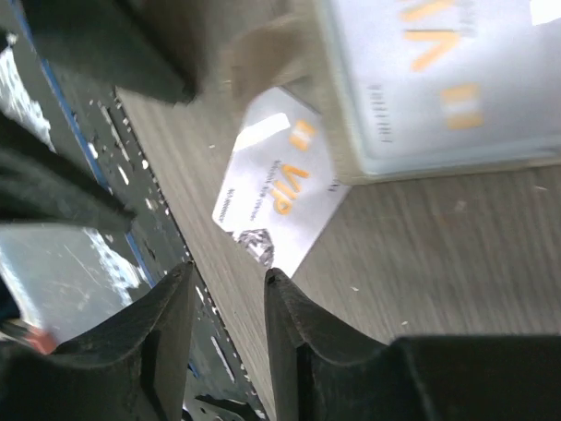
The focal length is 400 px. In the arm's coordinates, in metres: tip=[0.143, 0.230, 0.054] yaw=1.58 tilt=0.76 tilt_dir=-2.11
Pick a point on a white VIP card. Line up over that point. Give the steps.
White VIP card: pixel (282, 193)
Spot straight below the gripper: (292, 228)
Offset right in the picture ≈ -0.006 m
Offset up in the picture ≈ 0.016 m
Picture right, in the arm's axes = (cos(yaw), sin(yaw)) = (cos(1.58), sin(1.58)) = (-0.009, 1.000)
Picture up, in the arm's axes = (-sin(yaw), cos(yaw)) = (-1.000, -0.009)
Move = offset right × picture right + offset up × picture up = -0.006 × (-0.009, 1.000) + 0.016 × (-1.000, -0.009) = (-0.016, -0.006) m
Target = tip + move = (0.143, 0.230) + (-0.016, -0.006) = (0.127, 0.224) m
Length of the move = √((-0.016)² + (-0.006)²) = 0.017 m
Lined up to begin with (within 0.02 m)? 0.017 < 0.02, so yes
